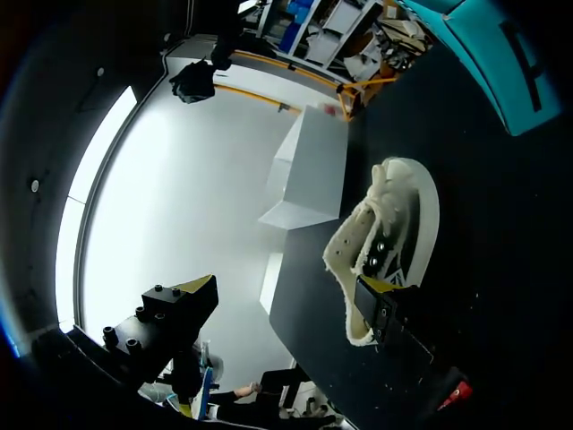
Find the real distance, not the image one, between the point at (431, 197) and the point at (214, 109).
A: 4.07 m B: 2.01 m C: 0.49 m D: 0.99 m
-> B
Nearer to camera: the point at (144, 176), or the point at (262, 85)?
A: the point at (262, 85) B: the point at (144, 176)
-> B
Is it the point at (420, 123) or the point at (169, 77) that's farther from the camera?
A: the point at (420, 123) B: the point at (169, 77)
-> B
Looking at this photo, what's the depth of the point at (214, 109)?
A: 1.63 m B: 2.87 m
-> A
The point at (431, 197) closer than 0.3 m to the lens?
A: Yes B: No
-> A
Please report the distance between the lens and the point at (380, 240).
A: 0.29 m B: 0.18 m
-> B
Let me check the distance from the point at (380, 240) to the point at (144, 176).
A: 1.89 m B: 1.29 m
-> A
